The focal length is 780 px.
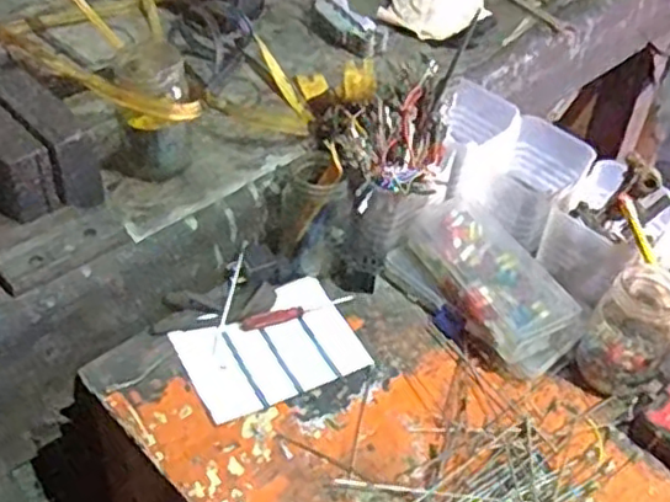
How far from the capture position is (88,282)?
601 mm

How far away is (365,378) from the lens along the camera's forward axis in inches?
25.06

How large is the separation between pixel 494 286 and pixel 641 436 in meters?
0.163

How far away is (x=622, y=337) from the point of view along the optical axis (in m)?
0.623

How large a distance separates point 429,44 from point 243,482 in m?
0.552

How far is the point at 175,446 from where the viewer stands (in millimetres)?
581

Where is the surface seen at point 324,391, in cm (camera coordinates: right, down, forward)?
(-0.8, 11.2, 62.4)

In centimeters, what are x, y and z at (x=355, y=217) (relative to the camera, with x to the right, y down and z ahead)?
(1.8, -3.0, 68.3)

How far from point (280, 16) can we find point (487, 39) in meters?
0.243

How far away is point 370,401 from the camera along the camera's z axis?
0.622 metres

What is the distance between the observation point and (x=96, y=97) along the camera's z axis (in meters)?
0.753

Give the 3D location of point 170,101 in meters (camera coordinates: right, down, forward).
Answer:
(-0.130, -0.118, 0.610)

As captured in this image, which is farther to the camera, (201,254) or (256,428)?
(201,254)

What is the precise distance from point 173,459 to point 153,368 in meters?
0.086

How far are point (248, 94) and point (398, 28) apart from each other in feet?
0.704

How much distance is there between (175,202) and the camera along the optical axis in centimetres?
66.6

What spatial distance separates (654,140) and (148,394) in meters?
1.299

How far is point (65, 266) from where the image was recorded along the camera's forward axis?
59.2 cm

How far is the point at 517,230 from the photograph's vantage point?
0.709m
